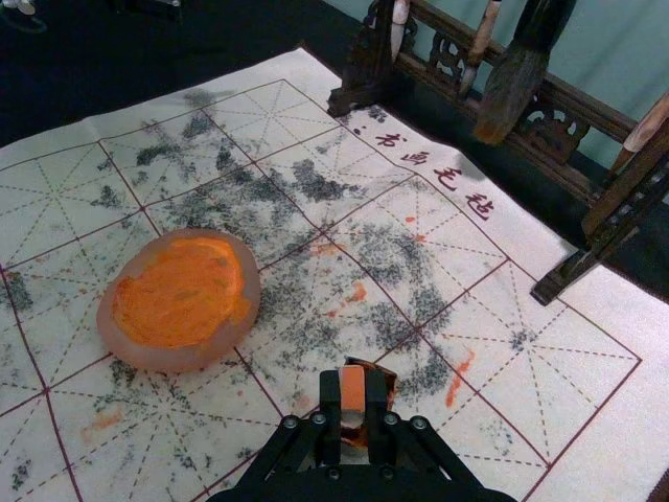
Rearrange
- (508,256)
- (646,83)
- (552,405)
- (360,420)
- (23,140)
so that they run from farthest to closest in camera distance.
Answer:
(23,140)
(646,83)
(508,256)
(552,405)
(360,420)

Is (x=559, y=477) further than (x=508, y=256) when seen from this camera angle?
No

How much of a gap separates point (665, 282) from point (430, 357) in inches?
7.38

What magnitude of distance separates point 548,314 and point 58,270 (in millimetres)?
331

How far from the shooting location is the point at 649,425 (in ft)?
0.756

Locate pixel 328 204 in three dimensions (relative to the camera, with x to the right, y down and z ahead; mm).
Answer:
(-2, -37, 329)

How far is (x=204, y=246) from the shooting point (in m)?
0.278

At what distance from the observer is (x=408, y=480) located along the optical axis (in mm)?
97

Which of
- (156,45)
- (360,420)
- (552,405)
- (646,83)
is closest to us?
(360,420)

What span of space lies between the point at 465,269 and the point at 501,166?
0.399 ft

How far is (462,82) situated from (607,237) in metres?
0.150

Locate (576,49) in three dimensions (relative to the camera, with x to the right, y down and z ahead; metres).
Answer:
(0.210, -0.173, 0.350)

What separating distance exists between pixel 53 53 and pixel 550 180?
519 mm

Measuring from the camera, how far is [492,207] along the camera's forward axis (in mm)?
328

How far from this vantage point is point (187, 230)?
286mm

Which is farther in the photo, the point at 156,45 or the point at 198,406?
the point at 156,45

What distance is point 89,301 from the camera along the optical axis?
10.33 inches

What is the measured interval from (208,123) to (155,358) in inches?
9.39

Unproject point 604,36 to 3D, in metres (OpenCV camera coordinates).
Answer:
(0.221, -0.174, 0.330)

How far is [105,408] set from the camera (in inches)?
8.81

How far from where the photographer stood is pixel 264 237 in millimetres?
304

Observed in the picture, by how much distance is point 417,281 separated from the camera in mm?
282

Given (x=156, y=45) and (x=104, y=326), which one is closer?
(x=104, y=326)
